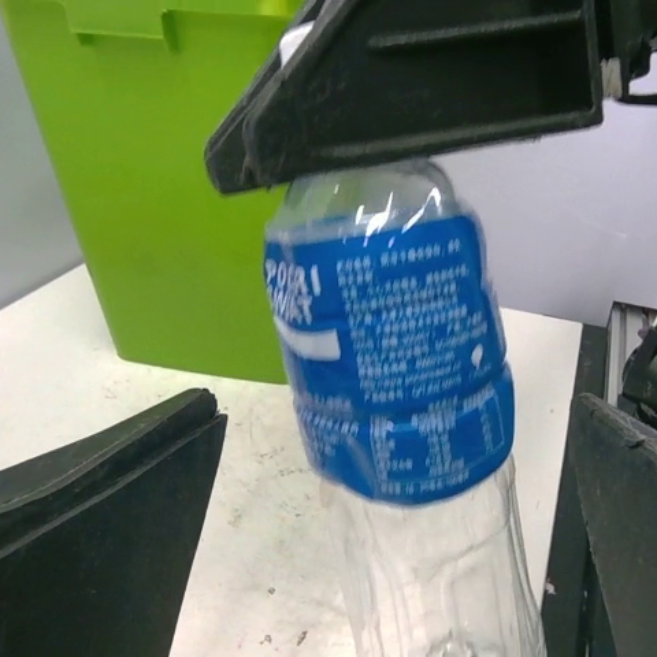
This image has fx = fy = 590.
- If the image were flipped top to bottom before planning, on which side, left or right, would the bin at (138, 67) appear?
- Left
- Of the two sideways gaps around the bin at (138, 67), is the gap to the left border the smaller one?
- Yes
